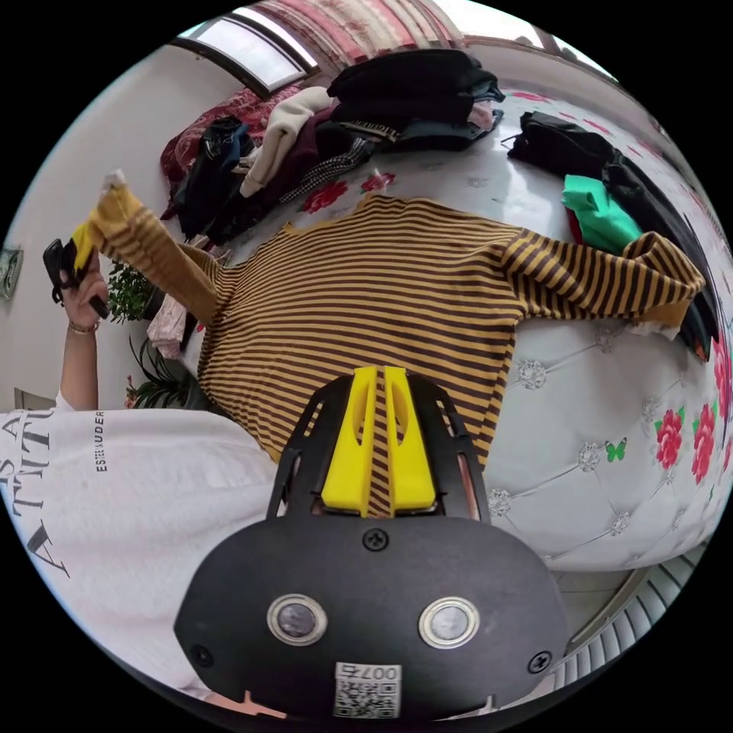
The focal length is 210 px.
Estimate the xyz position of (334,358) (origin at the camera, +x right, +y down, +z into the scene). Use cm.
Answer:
(-3.5, -1.8, 25.3)

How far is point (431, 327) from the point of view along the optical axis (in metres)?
0.208

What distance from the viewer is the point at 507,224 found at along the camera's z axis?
187 mm

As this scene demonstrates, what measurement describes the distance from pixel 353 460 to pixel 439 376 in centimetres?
14.8

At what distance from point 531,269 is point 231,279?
56.7 cm

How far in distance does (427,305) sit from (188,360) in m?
0.645

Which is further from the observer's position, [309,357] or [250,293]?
[250,293]

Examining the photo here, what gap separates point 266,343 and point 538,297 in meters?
0.365

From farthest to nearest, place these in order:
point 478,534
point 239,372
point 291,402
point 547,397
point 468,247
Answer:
point 239,372 → point 291,402 → point 468,247 → point 547,397 → point 478,534

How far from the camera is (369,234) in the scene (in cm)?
27.6

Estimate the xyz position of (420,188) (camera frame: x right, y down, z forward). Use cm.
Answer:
(9.3, -30.3, 26.8)

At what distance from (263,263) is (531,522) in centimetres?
57.6

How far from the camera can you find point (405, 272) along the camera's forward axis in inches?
9.22

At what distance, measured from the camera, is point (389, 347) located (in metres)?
0.224

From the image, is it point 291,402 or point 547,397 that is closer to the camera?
point 547,397

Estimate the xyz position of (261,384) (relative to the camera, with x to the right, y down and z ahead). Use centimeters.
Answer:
(-15.3, 1.6, 30.0)

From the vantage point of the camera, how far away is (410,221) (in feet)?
0.802

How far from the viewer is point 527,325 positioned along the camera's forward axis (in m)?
0.171

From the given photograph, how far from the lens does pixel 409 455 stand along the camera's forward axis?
71 mm

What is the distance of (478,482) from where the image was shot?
0.197ft

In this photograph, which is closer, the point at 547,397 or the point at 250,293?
the point at 547,397

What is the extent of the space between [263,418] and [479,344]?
287 millimetres

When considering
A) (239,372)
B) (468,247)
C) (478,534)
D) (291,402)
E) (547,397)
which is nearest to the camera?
(478,534)
